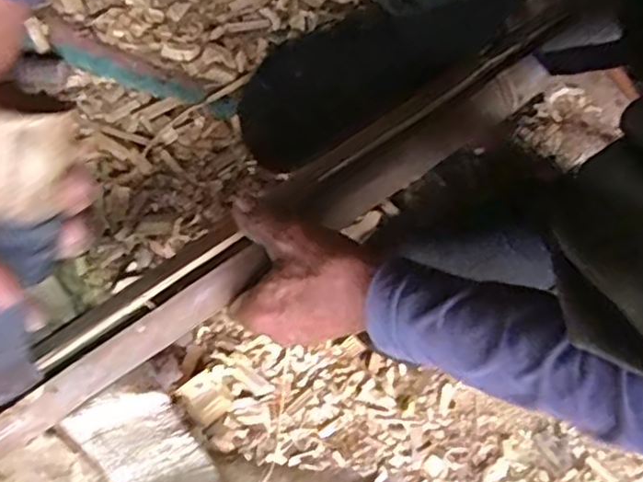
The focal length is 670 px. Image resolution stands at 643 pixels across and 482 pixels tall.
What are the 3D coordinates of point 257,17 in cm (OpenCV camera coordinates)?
(-6.0, -20.5, 61.3)

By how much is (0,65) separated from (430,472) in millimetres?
439

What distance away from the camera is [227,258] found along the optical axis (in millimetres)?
484

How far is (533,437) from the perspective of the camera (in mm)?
574

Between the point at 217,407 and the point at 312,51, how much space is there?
323 mm

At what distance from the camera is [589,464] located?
0.574 m

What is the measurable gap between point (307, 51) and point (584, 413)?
0.390 meters

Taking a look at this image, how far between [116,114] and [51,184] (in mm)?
264

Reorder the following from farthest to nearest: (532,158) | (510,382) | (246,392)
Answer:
(532,158), (246,392), (510,382)

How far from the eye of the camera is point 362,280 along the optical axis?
1.374 ft

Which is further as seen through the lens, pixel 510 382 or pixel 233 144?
pixel 233 144

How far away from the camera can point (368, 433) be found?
0.561 meters

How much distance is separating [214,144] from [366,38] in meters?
0.168

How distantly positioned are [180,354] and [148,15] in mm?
307

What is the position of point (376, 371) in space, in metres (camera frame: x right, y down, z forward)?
(0.044, 0.108, 0.565)

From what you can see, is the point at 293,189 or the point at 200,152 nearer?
the point at 293,189

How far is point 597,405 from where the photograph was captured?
348mm

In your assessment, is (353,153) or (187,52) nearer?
(353,153)

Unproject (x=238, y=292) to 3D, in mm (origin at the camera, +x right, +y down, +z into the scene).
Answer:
(-61, 38, 490)

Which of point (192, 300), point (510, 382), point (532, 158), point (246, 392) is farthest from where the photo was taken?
point (532, 158)

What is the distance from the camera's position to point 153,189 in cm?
57.7

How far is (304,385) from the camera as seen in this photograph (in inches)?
22.07

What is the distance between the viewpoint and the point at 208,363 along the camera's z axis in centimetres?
54.1
